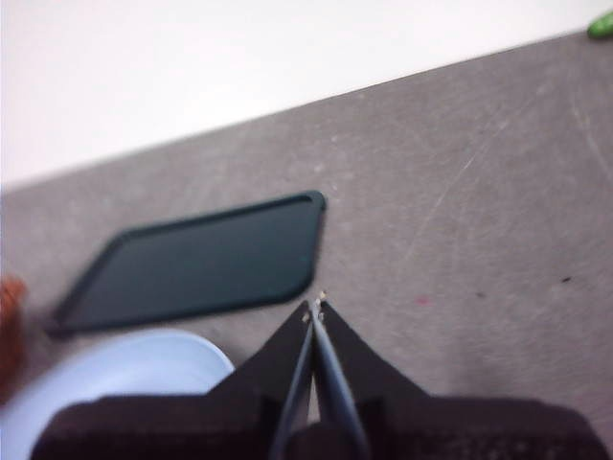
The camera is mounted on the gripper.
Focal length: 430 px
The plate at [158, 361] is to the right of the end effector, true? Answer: No.
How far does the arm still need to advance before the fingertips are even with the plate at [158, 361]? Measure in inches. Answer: 6.4 inches from the fingertips.
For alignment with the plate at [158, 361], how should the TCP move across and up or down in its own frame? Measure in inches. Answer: It's 4.6 inches left and 5.4 inches down in the gripper's frame.
